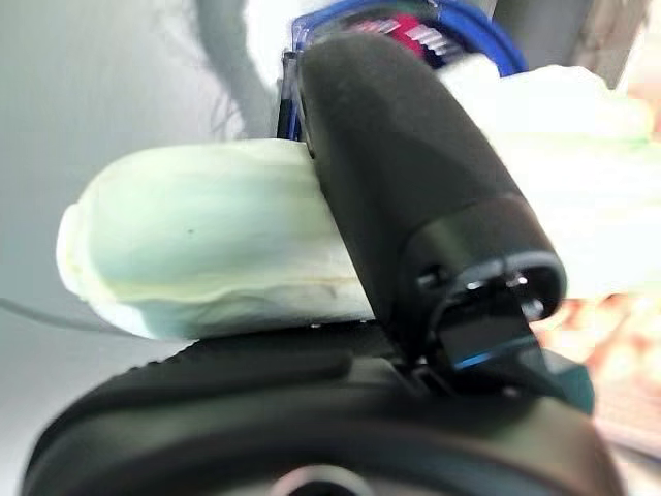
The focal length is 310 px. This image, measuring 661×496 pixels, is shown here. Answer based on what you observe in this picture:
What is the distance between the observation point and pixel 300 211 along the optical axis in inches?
3.45

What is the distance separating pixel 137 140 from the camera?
2.084 feet

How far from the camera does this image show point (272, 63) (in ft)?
2.06

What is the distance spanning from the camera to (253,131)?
675 mm

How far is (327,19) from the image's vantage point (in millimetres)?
322

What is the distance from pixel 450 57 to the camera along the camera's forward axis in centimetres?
43.0
